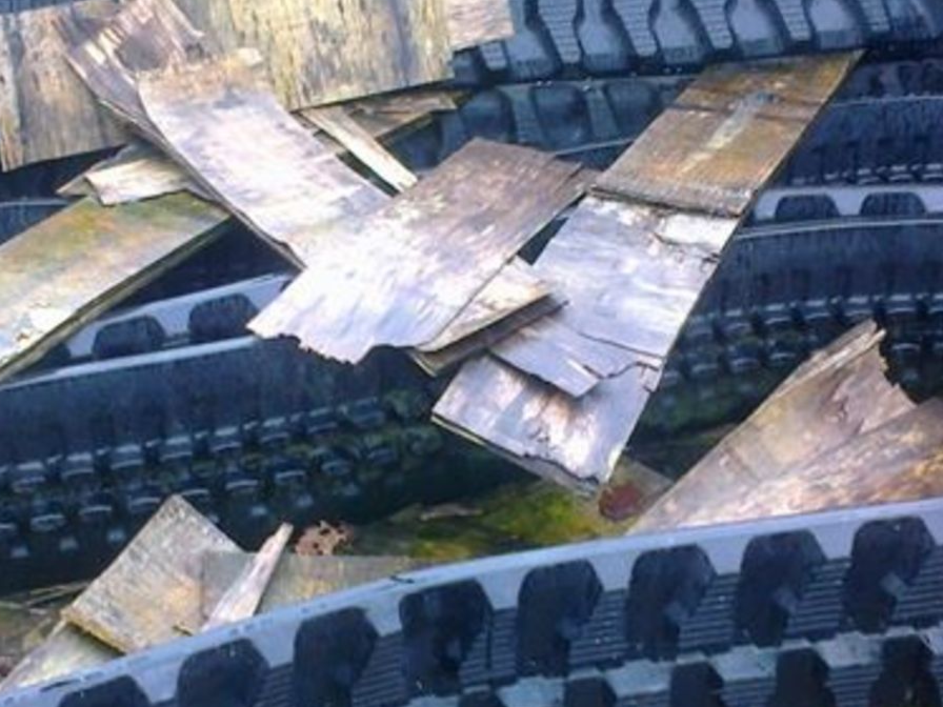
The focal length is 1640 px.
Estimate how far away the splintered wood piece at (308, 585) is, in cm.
281.6
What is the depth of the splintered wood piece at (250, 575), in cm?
272.1
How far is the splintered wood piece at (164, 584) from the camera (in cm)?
278.3
